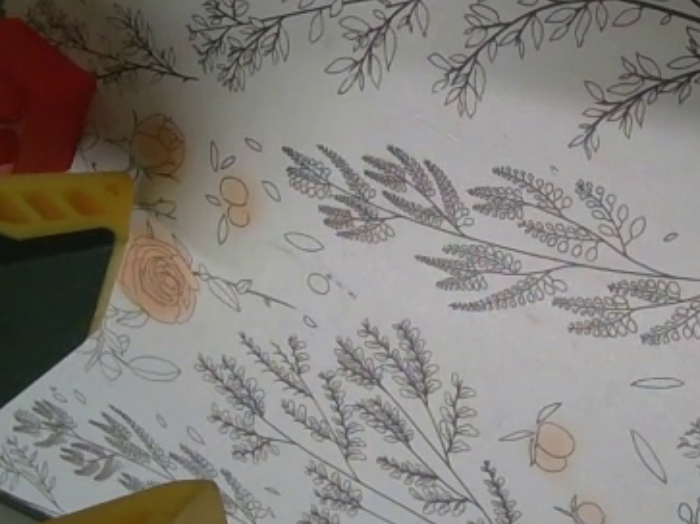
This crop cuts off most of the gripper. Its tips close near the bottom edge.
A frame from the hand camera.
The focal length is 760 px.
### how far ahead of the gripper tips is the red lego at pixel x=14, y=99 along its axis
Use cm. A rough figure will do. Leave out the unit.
11

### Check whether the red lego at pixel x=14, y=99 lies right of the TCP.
nope

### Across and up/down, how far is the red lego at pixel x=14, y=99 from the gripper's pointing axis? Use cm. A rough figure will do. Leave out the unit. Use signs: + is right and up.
[-11, 2]

